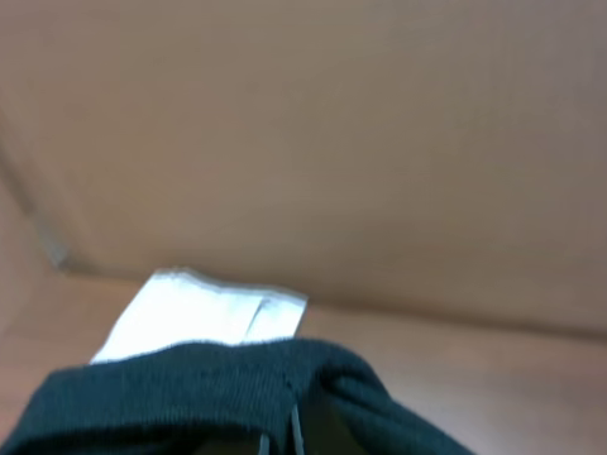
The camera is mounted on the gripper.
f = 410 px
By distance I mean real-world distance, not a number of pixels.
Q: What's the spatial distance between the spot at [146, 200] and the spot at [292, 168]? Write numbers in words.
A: Twenty-five centimetres.
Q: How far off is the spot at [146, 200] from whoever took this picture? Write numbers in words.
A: Sixty-two centimetres.
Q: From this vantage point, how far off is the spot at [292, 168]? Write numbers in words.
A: Fifty-three centimetres.
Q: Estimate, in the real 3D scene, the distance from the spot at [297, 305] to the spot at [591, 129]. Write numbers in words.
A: Forty-five centimetres.
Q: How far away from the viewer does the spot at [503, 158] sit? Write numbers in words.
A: Forty-eight centimetres.
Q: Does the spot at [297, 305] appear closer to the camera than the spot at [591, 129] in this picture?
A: No.
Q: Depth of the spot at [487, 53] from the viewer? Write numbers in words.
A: Thirty-nine centimetres.
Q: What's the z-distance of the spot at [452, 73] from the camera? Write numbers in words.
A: Forty-one centimetres.
